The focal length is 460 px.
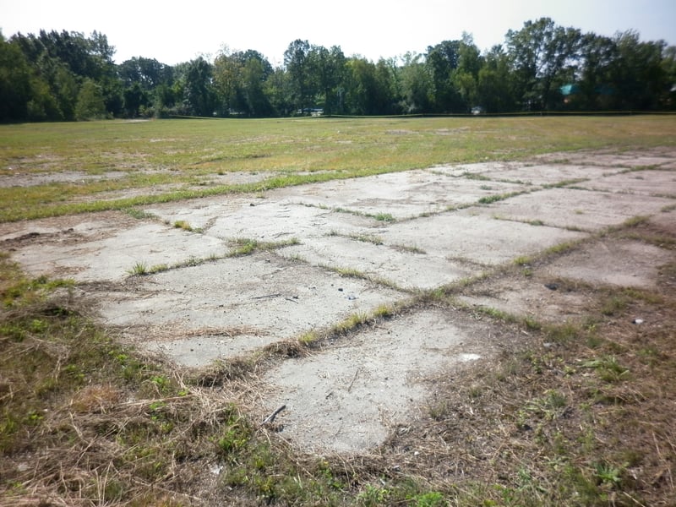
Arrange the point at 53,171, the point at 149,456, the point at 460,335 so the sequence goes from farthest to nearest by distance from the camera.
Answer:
1. the point at 53,171
2. the point at 460,335
3. the point at 149,456

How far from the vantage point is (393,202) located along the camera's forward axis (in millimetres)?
9312

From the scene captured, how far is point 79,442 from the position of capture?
2566 millimetres

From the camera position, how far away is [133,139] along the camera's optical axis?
30734 millimetres

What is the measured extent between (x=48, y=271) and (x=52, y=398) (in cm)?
307

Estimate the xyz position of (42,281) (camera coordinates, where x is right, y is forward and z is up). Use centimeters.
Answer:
(-325, 512, -31)

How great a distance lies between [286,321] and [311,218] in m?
4.15

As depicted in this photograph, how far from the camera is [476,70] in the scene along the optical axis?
259 feet

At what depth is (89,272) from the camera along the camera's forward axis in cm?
549

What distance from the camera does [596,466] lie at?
2.33 meters

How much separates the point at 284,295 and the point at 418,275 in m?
1.54

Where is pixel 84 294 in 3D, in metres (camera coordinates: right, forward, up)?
(-2.62, 4.81, -0.42)

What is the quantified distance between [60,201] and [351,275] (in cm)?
792

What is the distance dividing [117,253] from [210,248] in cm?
120

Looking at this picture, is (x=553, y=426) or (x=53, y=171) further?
(x=53, y=171)

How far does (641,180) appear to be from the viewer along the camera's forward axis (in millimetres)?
11602

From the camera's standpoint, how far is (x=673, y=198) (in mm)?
9383

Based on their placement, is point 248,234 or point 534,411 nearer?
point 534,411

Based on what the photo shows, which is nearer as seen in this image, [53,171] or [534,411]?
[534,411]

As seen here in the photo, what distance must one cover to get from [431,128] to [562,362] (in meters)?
35.9

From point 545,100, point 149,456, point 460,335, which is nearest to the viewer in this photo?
point 149,456

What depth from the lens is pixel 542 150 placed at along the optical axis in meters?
18.4

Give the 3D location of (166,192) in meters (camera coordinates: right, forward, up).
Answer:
(-4.00, 10.88, 1.43)
